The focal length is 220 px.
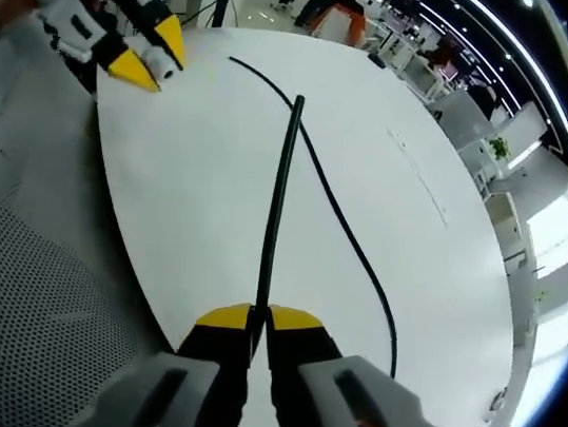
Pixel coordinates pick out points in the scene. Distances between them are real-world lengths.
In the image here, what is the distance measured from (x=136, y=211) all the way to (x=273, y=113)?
0.838ft

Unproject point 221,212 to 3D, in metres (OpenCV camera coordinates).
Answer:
(-0.068, -0.001, 0.237)

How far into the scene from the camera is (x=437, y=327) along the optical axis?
0.309 m

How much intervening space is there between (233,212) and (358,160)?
0.251 m

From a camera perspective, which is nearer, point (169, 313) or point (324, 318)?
point (169, 313)

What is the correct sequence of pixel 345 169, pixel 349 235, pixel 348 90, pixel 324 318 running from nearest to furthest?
pixel 324 318, pixel 349 235, pixel 345 169, pixel 348 90

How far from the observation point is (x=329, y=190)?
0.315 m

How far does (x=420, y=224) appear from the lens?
392 mm

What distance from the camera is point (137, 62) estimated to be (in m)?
0.102

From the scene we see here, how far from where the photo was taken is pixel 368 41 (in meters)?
2.062

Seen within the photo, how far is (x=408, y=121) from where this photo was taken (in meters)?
0.602

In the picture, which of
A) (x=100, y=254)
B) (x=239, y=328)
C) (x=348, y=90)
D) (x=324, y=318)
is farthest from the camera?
(x=348, y=90)

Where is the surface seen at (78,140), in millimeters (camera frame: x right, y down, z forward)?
(-269, -96, 187)

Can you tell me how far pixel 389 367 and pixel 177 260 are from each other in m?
0.318

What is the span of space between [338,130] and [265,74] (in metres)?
0.185

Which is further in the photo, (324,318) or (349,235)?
(349,235)

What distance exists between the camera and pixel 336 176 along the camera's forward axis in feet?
1.096

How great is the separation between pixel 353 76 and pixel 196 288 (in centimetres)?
69.1

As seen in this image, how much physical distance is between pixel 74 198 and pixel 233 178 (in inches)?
7.83

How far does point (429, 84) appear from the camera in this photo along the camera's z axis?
1.675 m

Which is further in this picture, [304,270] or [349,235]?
[349,235]

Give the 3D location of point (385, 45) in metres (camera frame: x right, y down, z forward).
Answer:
(1.769, -2.742, 2.632)

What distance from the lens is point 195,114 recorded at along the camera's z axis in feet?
0.903
